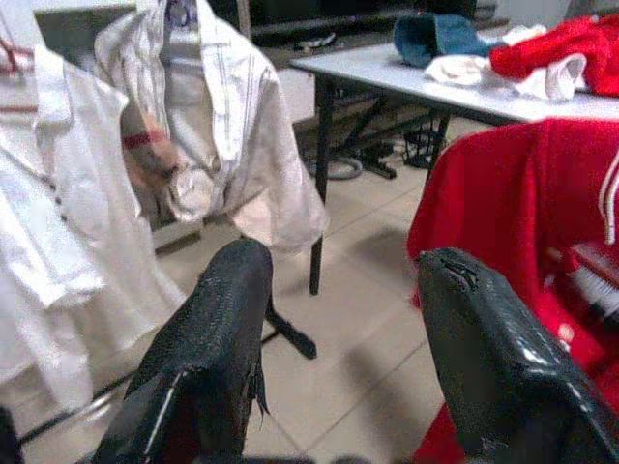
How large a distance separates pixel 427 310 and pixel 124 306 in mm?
734

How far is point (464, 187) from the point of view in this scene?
1.322ft

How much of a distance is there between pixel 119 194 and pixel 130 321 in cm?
27.3

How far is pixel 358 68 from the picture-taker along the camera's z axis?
0.813m

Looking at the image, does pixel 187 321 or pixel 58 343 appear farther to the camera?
pixel 58 343

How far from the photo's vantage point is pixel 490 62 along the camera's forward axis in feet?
2.216

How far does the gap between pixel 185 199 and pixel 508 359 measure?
716 millimetres

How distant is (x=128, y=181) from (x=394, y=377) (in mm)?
768

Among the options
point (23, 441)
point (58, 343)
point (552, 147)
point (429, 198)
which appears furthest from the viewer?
point (23, 441)

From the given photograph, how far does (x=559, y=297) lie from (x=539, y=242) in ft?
0.176

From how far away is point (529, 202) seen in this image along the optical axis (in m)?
0.334

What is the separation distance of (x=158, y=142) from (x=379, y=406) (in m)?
0.754

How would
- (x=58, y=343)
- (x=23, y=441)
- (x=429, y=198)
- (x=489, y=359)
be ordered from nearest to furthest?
(x=489, y=359)
(x=429, y=198)
(x=58, y=343)
(x=23, y=441)

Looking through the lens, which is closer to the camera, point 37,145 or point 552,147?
point 552,147

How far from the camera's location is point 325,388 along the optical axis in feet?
3.161

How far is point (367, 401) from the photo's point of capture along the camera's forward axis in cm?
93.5

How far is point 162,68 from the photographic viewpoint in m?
0.664

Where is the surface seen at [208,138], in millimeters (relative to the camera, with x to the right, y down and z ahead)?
(-188, -174, 714)

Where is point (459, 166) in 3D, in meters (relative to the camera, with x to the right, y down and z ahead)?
(0.152, -0.069, 0.402)

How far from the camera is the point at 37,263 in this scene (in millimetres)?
504

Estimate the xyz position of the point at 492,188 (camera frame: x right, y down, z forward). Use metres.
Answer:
(0.173, -0.043, 0.374)

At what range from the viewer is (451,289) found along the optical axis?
3.07 inches

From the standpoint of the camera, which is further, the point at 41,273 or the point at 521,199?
the point at 41,273
